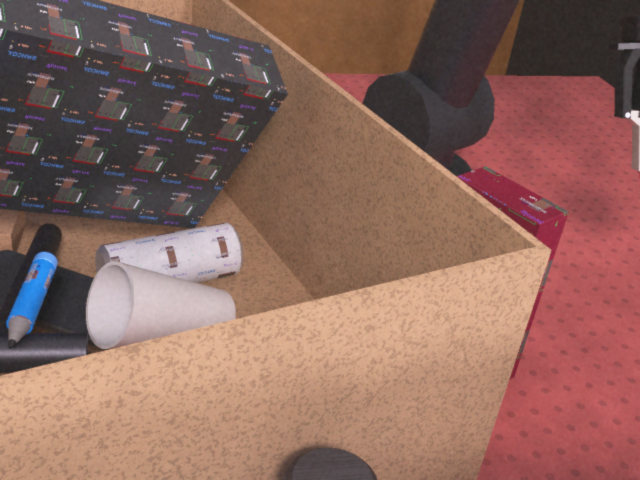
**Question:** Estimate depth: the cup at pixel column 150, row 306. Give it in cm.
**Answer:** Around 63.5cm.

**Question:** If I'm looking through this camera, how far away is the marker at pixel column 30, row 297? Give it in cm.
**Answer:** Around 54.8cm.

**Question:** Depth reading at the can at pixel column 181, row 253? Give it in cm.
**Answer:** Around 76.1cm.

